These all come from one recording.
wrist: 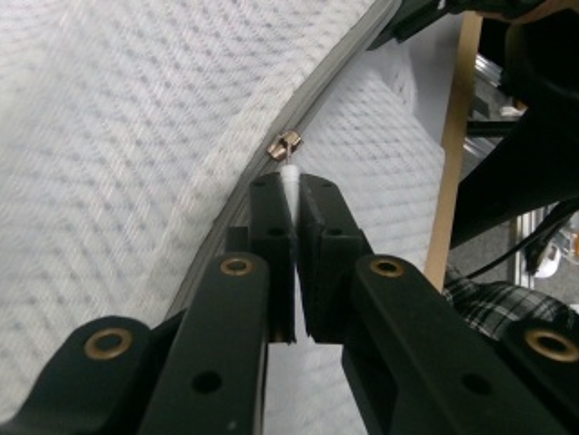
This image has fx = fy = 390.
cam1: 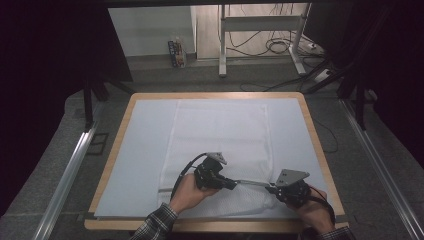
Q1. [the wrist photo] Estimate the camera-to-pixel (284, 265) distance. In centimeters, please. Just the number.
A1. 8.6

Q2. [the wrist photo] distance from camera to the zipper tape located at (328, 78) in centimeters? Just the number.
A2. 17.2

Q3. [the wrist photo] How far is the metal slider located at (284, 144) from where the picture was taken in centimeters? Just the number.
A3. 15.9

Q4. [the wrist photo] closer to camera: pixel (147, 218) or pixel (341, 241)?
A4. pixel (341, 241)

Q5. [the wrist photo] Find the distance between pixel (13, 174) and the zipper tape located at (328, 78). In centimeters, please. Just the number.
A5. 12.8

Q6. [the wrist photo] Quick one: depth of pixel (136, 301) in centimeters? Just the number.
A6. 12.3

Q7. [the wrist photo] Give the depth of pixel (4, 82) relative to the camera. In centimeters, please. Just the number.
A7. 13.4

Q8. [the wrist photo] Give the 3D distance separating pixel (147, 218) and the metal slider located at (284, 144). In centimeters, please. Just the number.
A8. 6.1

